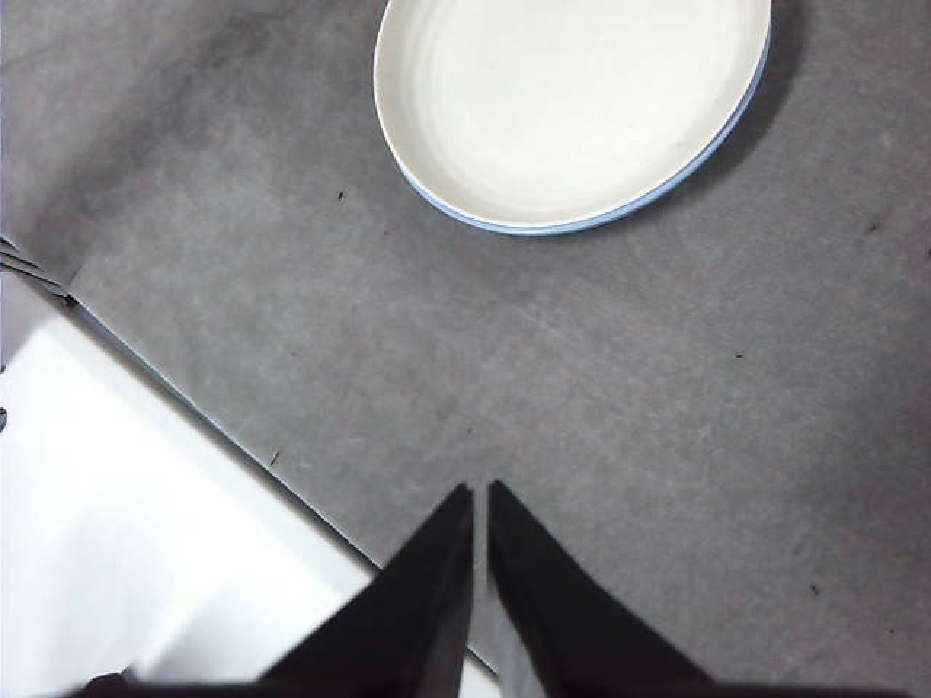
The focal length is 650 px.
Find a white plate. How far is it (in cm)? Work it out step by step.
Position in the image: (538, 117)
Edge pixels: (378, 117), (738, 117)
Size in pixels = 738 − 378 = 360 px
Physical size ≈ 18.9 cm
Distance = focal length × physical size / size in pixels = 650 × 18.9 / 360 = 34.1 cm
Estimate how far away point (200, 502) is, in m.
0.370
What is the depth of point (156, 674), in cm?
35.3
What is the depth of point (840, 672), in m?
0.251
